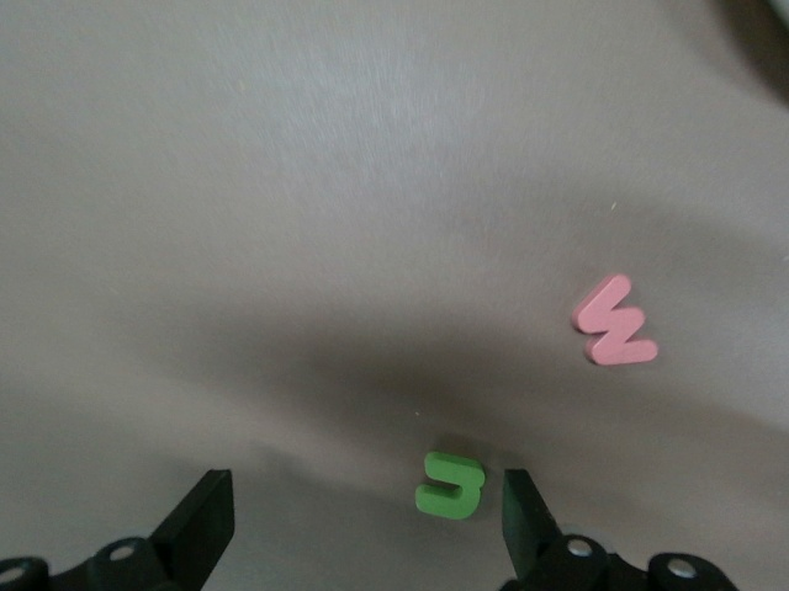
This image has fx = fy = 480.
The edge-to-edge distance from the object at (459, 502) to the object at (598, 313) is 5.9 cm.
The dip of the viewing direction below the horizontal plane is 83 degrees.
